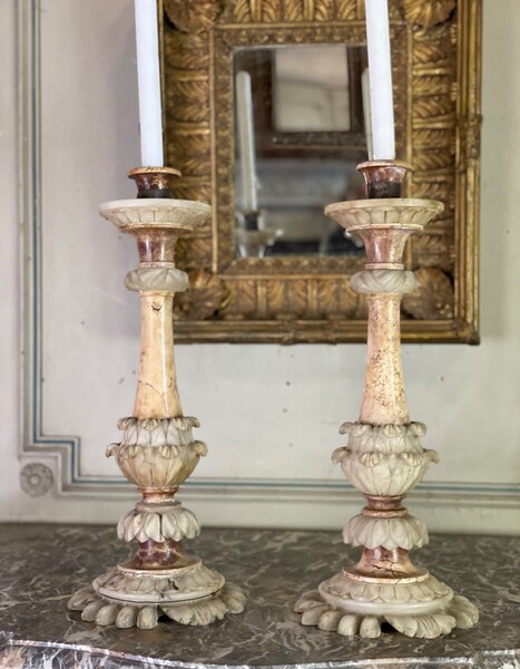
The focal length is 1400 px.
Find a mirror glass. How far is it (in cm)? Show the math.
Position in the image: (297, 147)
Opposite edges: (288, 254), (304, 45)
Apparent size = √((304 - 288)² + (254 - 45)²) = 210 px
Real size ≈ 24.9 cm
Depth = focal length × real size / apparent size = 1400 × 24.9 / 210 = 166.0 cm
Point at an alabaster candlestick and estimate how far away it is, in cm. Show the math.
Position in the image: (385, 443)
Opposite edges: (379, 633), (382, 162)
Apparent size = √((382 - 379)² + (633 - 162)²) = 471 px
Real size ≈ 44.3 cm
Depth = focal length × real size / apparent size = 1400 × 44.3 / 471 = 131.7 cm
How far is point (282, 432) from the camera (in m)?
1.70
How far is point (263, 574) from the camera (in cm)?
148.8
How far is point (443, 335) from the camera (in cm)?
164.3
